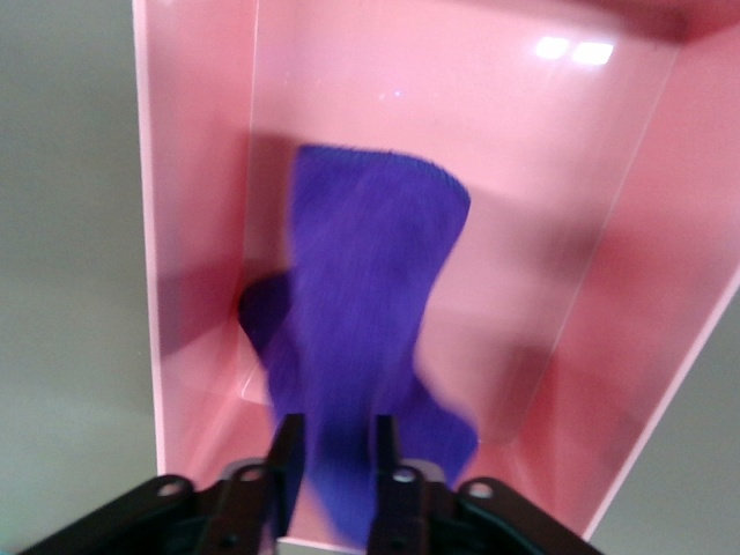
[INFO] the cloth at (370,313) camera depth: 19.0 centimeters
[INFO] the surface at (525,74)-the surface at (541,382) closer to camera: the surface at (525,74)
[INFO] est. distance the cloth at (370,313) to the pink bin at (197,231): 9.8 centimeters
